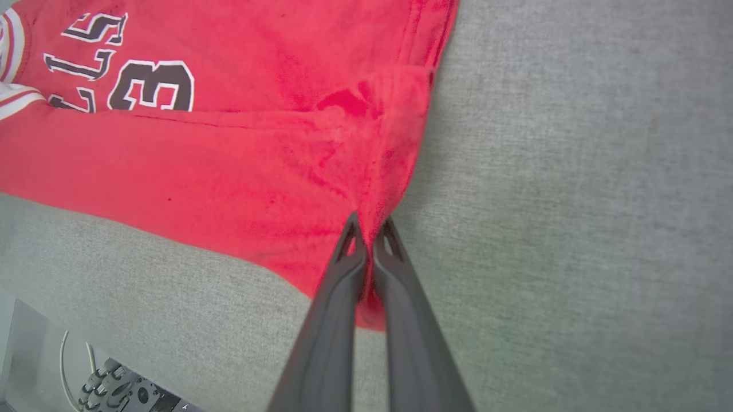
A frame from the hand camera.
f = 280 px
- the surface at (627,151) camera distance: 0.11 m
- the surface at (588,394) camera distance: 0.11 m
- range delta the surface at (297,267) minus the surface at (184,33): -0.03 m
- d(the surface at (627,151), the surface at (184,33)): 0.24 m
